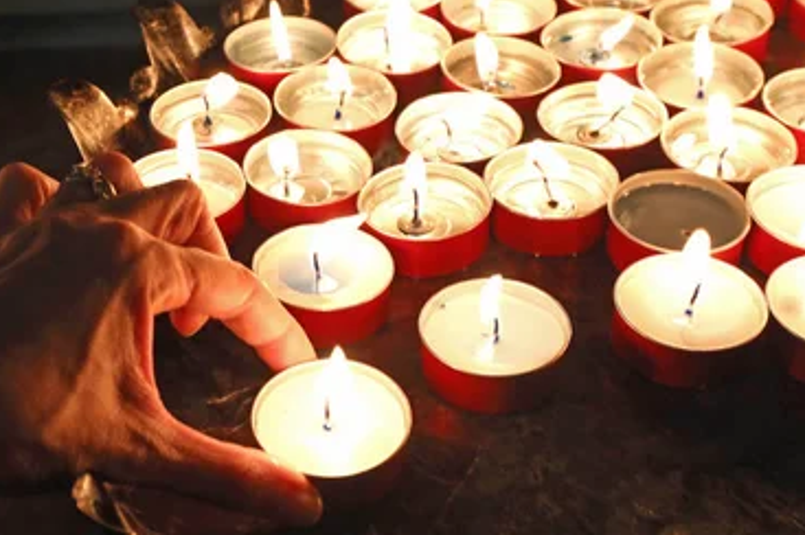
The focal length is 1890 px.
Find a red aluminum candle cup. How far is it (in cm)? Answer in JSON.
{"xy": [692, 336], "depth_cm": 65.1}
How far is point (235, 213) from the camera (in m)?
0.688
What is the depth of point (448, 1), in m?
0.819
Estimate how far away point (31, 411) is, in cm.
53.3
